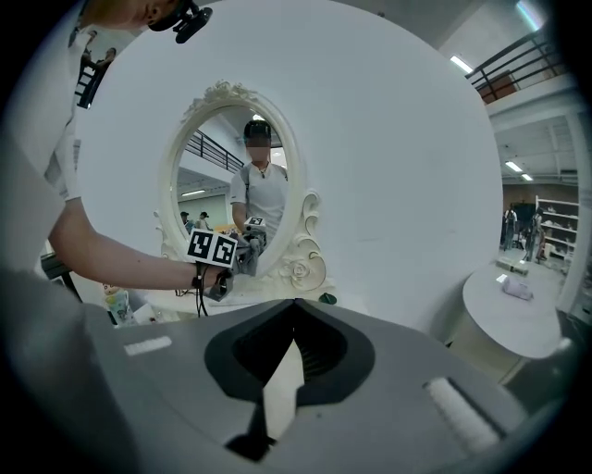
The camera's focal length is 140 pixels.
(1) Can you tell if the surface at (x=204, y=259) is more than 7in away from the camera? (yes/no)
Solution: yes
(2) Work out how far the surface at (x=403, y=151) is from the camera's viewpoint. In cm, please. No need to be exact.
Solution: Maybe 37cm.
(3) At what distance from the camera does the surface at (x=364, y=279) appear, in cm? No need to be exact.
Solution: Estimated at 45cm.
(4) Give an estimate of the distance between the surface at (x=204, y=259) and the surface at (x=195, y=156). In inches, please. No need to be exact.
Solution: ~170in
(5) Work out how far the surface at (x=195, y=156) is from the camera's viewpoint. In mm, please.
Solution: It's about 3015mm away.
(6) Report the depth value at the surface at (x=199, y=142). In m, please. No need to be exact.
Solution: 3.05m.
